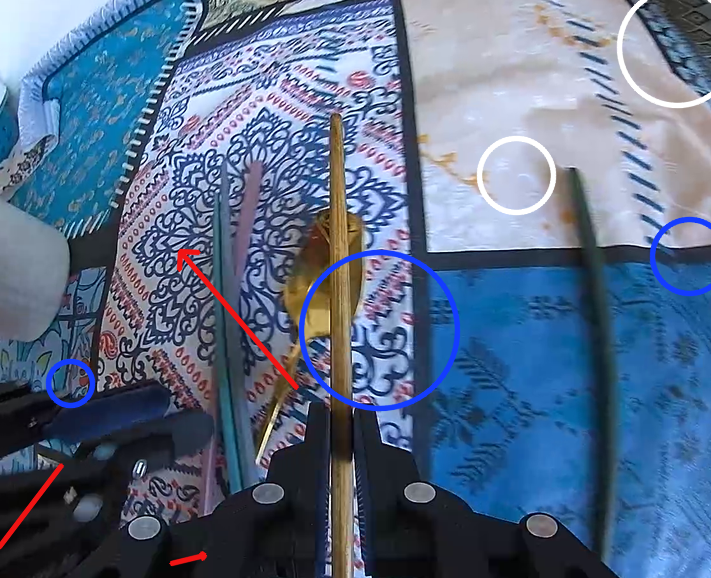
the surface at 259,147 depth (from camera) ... 19.1 cm
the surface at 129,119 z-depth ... 24.5 cm
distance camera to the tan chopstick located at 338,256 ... 13.0 cm
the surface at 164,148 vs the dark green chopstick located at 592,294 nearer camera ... the dark green chopstick located at 592,294
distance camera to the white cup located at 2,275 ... 15.9 cm
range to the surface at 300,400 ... 14.7 cm
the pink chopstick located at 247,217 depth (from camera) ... 18.0 cm
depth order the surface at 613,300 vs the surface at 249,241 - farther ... the surface at 249,241
